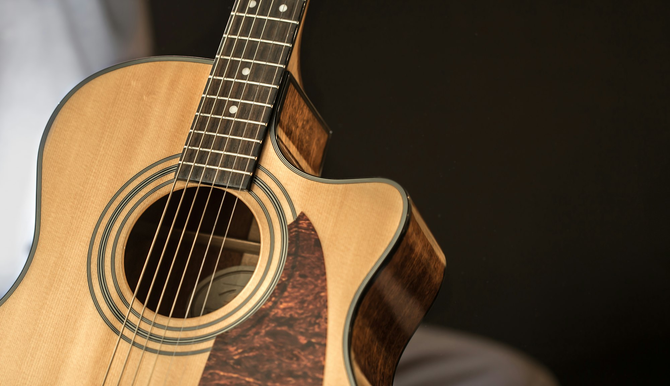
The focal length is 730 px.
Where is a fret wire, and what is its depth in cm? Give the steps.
Location: (215, 167)
Endpoints: (179, 161), (250, 173)
Size in the image = sqrt((250 - 179)^2 + (173 - 161)^2) = 72 px
Actual size: about 5.0 cm
Distance = focal length * actual size / size in the image = 730 * 5.0 / 72 = 50.7 cm
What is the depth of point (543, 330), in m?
0.707
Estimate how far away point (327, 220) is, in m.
0.471
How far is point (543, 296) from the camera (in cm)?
71.3
